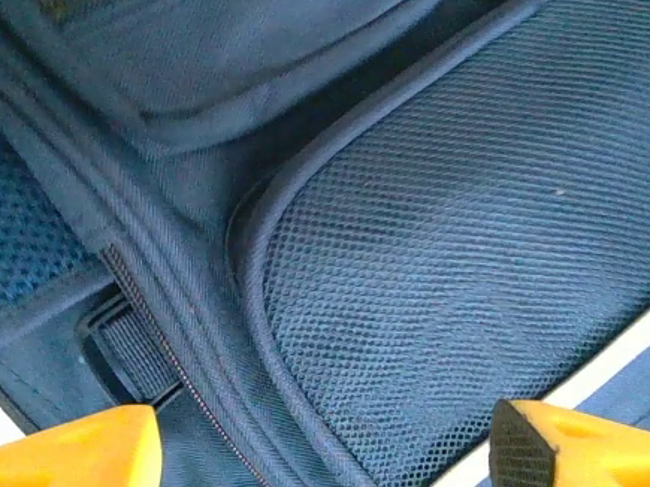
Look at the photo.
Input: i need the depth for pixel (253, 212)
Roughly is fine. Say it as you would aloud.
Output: One hundred forty-five millimetres.
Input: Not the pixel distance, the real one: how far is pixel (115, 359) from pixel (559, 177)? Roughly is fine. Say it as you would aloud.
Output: One hundred thirty-four millimetres.
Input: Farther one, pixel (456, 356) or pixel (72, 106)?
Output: Pixel (456, 356).
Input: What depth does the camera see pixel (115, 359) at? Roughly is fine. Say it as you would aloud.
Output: One hundred fifty-six millimetres.
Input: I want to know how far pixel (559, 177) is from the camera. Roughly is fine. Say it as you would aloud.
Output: One hundred sixty-seven millimetres.
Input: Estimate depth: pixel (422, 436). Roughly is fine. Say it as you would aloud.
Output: One hundred sixty-three millimetres.
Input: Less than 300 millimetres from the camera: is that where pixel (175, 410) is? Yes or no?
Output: Yes.
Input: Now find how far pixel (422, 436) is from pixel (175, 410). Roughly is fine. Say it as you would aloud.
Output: Sixty-nine millimetres.
